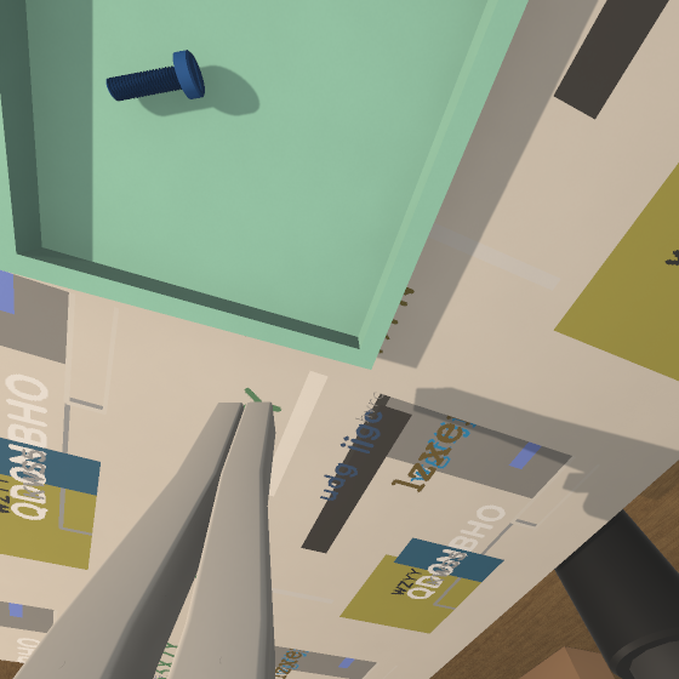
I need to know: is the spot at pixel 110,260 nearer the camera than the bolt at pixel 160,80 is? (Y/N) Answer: N
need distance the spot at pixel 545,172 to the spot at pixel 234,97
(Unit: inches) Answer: 4.4 in
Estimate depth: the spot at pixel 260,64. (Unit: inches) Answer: 4.1 in
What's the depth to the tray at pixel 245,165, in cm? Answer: 11.8 cm
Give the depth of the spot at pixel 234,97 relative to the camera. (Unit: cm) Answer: 10.9 cm
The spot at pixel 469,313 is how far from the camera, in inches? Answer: 5.8 in
